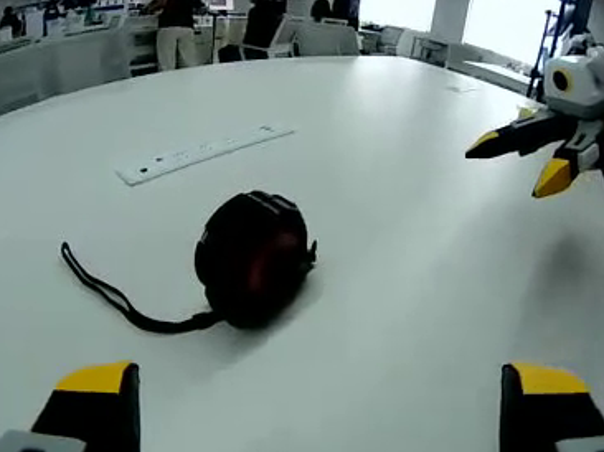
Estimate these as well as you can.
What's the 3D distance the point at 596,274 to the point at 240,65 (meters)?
approximately 1.107 m

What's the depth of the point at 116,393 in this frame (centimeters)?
approximately 8.4 cm

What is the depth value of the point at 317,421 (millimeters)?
approximately 191 mm

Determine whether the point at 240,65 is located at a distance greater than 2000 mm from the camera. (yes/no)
no

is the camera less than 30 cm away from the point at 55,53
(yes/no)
no

